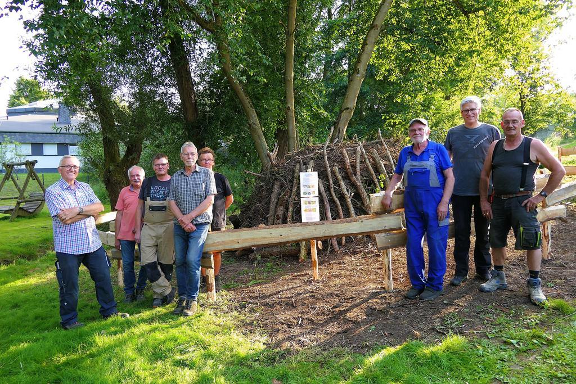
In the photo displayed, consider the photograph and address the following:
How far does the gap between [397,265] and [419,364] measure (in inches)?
99.6

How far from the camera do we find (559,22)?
384 inches

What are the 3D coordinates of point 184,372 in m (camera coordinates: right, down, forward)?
(-0.82, 1.44, 3.06)

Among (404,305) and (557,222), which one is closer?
(404,305)

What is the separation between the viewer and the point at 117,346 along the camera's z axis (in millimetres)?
3516

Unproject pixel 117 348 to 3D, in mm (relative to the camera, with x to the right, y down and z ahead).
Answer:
(-1527, 1404, 3441)

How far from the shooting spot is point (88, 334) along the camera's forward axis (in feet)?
12.7

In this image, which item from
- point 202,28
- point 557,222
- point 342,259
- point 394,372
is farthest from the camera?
point 202,28

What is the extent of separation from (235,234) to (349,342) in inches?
71.8

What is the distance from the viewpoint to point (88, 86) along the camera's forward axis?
9.20 metres

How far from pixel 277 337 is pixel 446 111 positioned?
45.6ft

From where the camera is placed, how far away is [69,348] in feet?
11.8

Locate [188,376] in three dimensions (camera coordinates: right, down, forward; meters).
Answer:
(-0.77, 1.44, 3.00)

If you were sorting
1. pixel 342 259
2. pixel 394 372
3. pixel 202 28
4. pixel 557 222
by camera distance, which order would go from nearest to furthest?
pixel 394 372, pixel 342 259, pixel 557 222, pixel 202 28

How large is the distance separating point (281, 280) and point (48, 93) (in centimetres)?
778

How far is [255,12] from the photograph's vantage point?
8.37 metres

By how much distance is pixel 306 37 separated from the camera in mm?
9695

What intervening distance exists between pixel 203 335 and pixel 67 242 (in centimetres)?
180

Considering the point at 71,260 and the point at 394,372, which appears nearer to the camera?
the point at 394,372

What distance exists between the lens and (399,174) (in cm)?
428

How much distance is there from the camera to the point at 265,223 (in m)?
7.01

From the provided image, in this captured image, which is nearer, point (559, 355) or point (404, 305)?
point (559, 355)

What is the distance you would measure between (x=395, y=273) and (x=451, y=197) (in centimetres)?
129
